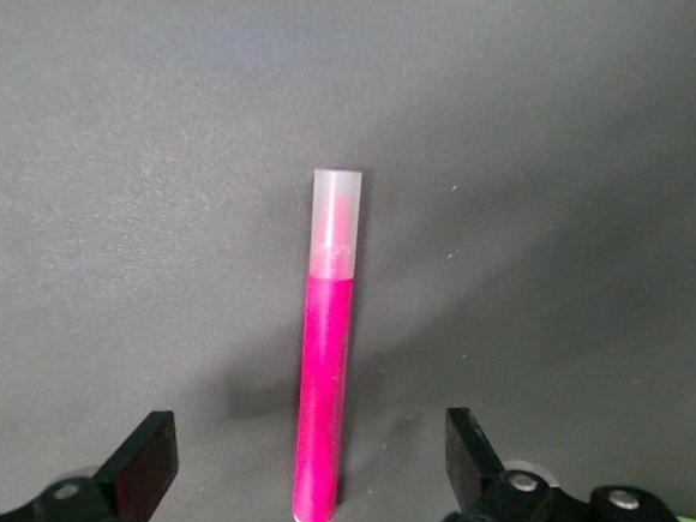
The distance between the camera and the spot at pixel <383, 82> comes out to 0.157 m.
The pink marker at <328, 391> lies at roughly 0.161 m from the camera.
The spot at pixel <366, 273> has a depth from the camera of 0.168 m.
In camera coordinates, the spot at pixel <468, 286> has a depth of 0.170 m.
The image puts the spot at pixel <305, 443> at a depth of 0.167 m.
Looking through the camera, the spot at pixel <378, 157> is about 0.161 m away.
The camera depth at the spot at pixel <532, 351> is 0.175 m.
